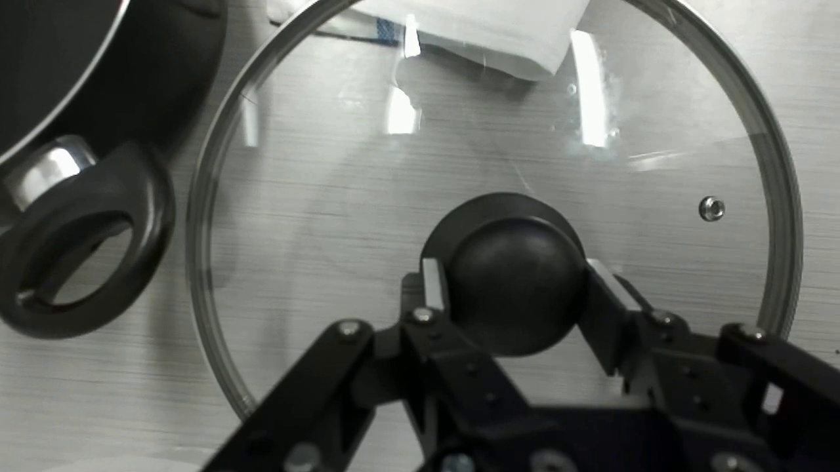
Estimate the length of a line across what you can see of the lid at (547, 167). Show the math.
Real span: about 23.5 cm
Edges: (188, 221), (781, 133)
Apparent span = sqrt((781 - 188)^2 + (221 - 133)^2) = 599 px
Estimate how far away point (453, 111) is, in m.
0.275
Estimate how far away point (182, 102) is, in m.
0.250
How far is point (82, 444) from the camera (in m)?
0.278
